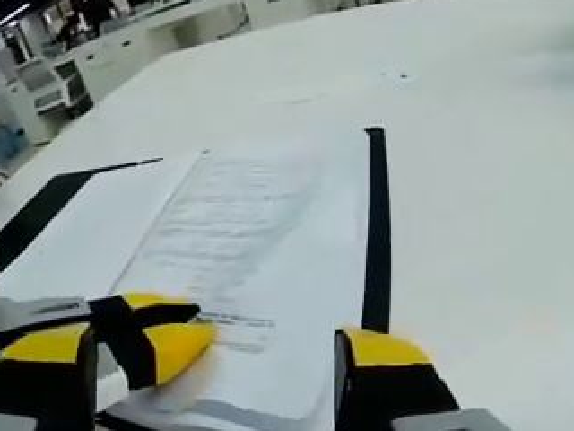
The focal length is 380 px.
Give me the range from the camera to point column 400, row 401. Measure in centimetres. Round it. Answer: The depth is 8cm.
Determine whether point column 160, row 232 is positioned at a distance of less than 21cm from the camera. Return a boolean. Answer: False
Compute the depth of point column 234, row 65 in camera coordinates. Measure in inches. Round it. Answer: 29in, roughly.
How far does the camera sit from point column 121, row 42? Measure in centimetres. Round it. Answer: That's 236cm.
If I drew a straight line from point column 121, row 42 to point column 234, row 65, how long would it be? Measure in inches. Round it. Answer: About 86in.
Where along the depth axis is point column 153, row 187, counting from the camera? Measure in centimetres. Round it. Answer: Somewhere near 38cm.
